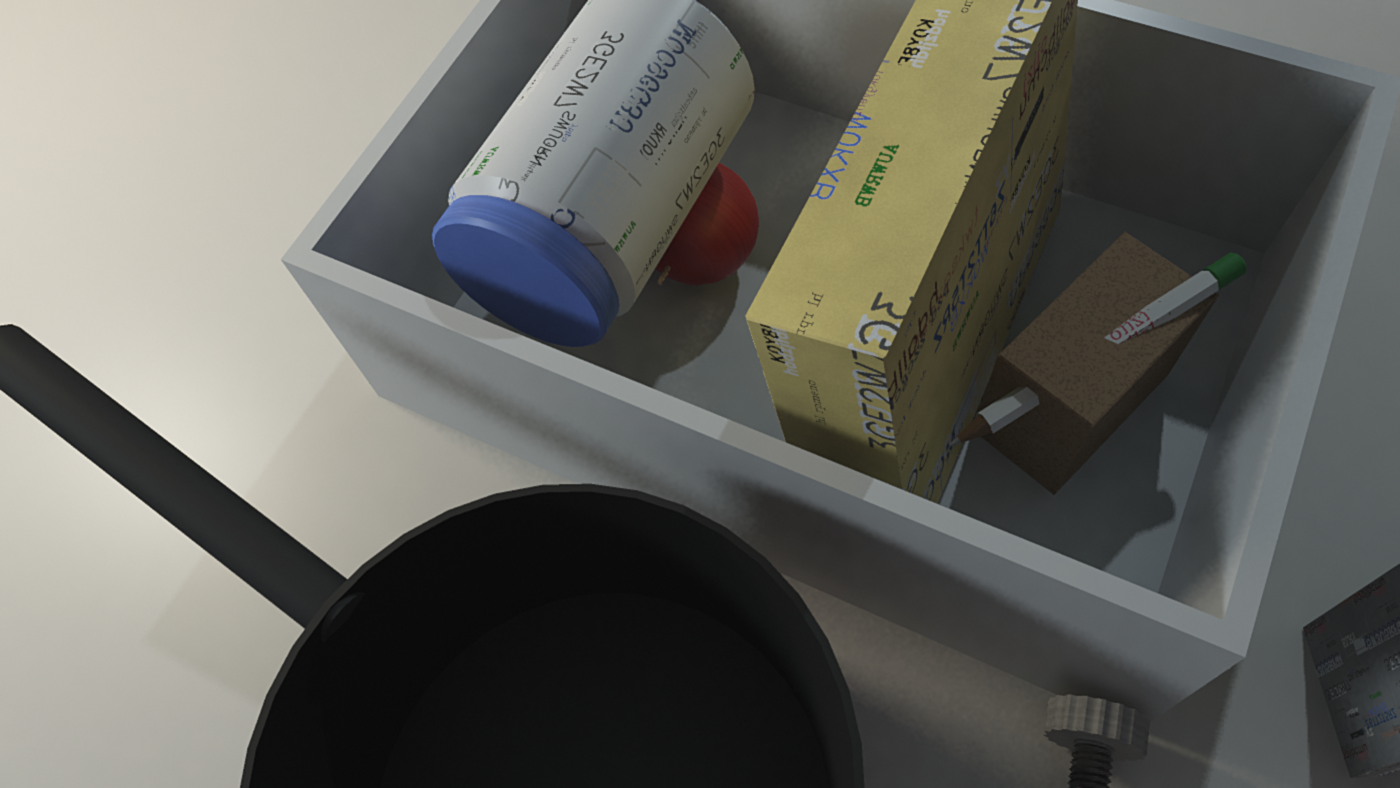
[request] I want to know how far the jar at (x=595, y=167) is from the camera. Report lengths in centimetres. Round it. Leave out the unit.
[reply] 42
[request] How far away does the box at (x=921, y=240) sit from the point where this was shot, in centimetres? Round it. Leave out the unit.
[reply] 36
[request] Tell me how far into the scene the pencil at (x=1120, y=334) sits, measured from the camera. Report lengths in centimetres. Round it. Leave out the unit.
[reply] 45
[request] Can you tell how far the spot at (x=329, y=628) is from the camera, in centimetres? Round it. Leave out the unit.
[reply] 38
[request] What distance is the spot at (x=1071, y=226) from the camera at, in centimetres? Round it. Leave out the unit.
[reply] 56
